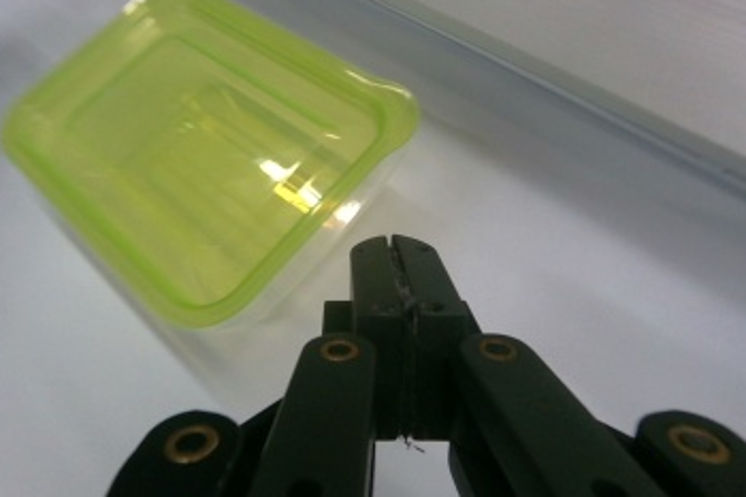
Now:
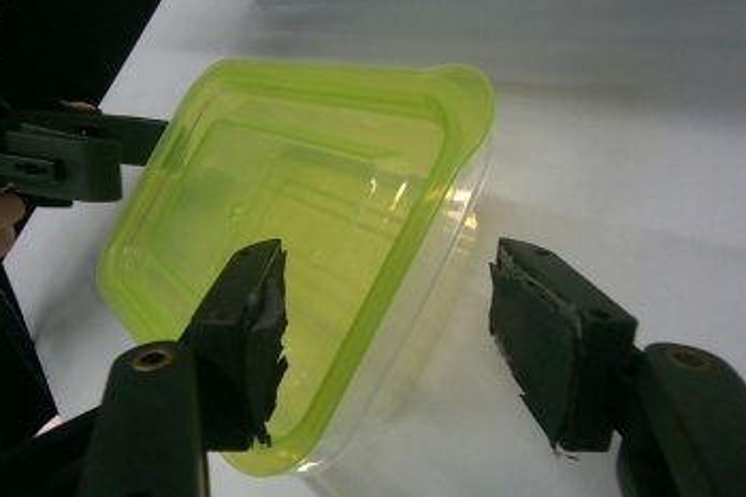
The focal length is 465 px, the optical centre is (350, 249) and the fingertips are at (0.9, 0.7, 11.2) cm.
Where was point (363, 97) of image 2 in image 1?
[325, 80]
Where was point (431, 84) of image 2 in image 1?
[380, 94]
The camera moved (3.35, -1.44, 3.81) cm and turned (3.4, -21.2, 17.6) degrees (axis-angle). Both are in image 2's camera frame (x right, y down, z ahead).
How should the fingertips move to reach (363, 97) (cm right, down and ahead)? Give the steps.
Same point in image 1: (325, 80)
Lens distortion: small
Without the rotation = (325, 80) rotated by (-3.4, 21.2, -17.6) degrees = (450, 95)
Shift in x = 450 - 363 = 87 px
Pixels from centre = 450 - 350 = 100 px
Depth = (focal length * move right - pixels from centre * move ahead) / shift = (465 * 3.35 - 100 * 3.81) / 87 = (1557.75 - 381) / 87 = 1176.75 / 87 = 13.5 cm
Right of the camera = (x - centre x) * depth / focal length = (363 - 350) * 13.5 / 465 = 0.4 cm
Down from the camera = (y - centre y) * depth / focal length = (97 - 249) * 13.5 / 465 = -4.4 cm
Offset = (right, down, depth) - fingertips = (0.4, -4.4, 13.5) - (0.9, 0.7, 11.2) = (-0.5, -5.1, 2.3) cm
Between the fingers? no
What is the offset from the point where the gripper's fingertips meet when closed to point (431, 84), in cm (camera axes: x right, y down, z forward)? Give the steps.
Same point in image 1: (380, 94)
Lens distortion: small
Without the rotation = (380, 94) rotated by (-3.4, 21.2, -17.6) degrees = (511, 84)
Shift in x = 511 - 431 = 80 px
Pixels from centre = 511 - 350 = 161 px
Depth = (focal length * move right - pixels from centre * move ahead) / shift = (465 * 3.35 - 161 * 3.81) / 80 = (1557.75 - 613.41) / 80 = 944.34 / 80 = 11.8 cm
Right of the camera = (x - centre x) * depth / focal length = (431 - 350) * 11.8 / 465 = 2.1 cm
Down from the camera = (y - centre y) * depth / focal length = (84 - 249) * 11.8 / 465 = -4.2 cm
Offset = (right, down, depth) - fingertips = (2.1, -4.2, 11.8) - (0.9, 0.7, 11.2) = (1.2, -4.9, 0.6) cm
Between the fingers? no
